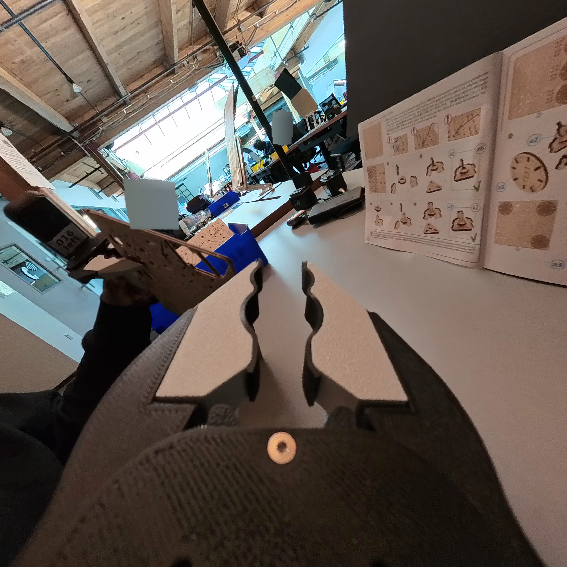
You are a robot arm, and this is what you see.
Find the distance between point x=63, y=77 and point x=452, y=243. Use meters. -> Straight line: 5.866 meters.
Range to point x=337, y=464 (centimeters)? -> Close to 4.7 centimeters.
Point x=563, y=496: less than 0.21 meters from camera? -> yep
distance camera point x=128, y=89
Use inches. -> It's 187.2 inches away.
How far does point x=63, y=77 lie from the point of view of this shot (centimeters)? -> Around 367.7 centimeters.
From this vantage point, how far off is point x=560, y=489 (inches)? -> Roughly 4.6 inches.
